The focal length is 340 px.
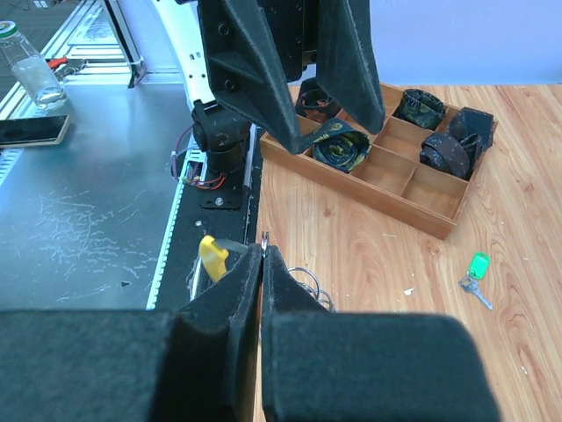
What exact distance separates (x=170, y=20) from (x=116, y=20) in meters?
0.336

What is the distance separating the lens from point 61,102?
75.8 cm

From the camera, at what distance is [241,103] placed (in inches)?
7.69

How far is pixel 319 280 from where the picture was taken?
1.645 ft

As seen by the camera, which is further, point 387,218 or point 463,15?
point 463,15

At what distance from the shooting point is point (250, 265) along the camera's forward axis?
115 mm

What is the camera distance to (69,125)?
0.718 metres

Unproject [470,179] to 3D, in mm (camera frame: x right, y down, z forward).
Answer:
(303, -46, 536)

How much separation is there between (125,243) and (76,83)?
49.3cm

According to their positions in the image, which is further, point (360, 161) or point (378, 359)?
point (360, 161)

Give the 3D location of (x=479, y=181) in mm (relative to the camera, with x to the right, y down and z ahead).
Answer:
(351, -48, 593)

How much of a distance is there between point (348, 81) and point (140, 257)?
1.493 ft

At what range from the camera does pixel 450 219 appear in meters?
0.498

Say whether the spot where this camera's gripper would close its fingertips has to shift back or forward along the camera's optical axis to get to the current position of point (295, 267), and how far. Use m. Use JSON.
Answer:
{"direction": "forward", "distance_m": 0.365}

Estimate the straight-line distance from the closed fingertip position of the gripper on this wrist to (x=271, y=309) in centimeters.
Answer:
7.0

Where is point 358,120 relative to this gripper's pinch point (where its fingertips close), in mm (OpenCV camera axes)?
(48, -66, 30)

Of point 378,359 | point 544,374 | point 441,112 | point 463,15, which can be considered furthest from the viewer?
point 463,15

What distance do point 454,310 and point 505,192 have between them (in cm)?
24.7

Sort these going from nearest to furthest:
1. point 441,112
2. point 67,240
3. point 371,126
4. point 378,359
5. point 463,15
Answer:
point 378,359
point 371,126
point 67,240
point 441,112
point 463,15

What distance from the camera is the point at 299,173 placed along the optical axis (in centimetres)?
61.4

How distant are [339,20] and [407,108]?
493 millimetres

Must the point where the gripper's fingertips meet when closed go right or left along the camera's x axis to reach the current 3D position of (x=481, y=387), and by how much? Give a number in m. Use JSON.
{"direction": "right", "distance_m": 0.024}

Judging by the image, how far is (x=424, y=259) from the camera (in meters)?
0.512

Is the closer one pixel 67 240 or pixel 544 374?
pixel 544 374

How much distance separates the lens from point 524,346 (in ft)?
1.434

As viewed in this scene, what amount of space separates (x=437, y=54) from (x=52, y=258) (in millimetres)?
859

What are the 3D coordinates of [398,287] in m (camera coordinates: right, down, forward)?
(0.172, 0.114, 0.489)
